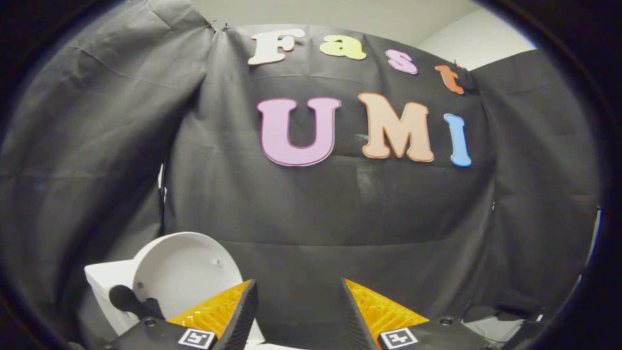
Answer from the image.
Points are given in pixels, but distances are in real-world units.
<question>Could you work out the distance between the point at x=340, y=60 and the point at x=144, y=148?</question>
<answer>It's about 861 millimetres.</answer>
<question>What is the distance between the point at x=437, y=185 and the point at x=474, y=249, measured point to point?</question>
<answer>About 461 millimetres apart.</answer>
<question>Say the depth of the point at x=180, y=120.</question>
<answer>About 659 millimetres.</answer>
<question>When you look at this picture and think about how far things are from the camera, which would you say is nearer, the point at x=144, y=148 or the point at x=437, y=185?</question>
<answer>The point at x=144, y=148 is in front.</answer>
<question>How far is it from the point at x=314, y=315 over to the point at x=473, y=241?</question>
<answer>Best guess: 846 millimetres.</answer>
